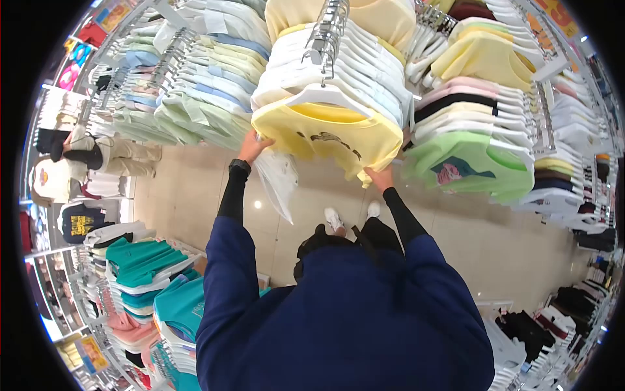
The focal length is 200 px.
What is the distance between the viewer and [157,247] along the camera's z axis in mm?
964

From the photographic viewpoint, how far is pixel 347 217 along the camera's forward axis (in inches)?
58.19

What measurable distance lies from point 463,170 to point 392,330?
0.623 metres

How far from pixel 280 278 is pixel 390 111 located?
1.508m

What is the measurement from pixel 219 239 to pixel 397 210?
1.496 ft

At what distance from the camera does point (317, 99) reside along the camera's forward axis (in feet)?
1.216

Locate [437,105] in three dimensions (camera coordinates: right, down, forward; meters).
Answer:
(0.336, -0.296, 0.491)

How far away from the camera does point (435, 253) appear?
0.406 metres

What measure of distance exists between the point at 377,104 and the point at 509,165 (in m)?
0.467

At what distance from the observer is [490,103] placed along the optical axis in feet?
1.147

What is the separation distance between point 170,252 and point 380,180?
1331 mm

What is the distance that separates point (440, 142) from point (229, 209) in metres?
0.575

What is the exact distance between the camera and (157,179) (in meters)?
1.736

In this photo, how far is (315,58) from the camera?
0.844 ft

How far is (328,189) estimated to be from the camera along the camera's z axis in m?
1.522

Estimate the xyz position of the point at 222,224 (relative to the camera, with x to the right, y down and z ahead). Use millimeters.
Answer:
(-236, 50, 402)

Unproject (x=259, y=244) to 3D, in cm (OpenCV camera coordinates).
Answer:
(-56.4, 35.2, 158.5)

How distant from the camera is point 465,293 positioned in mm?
267
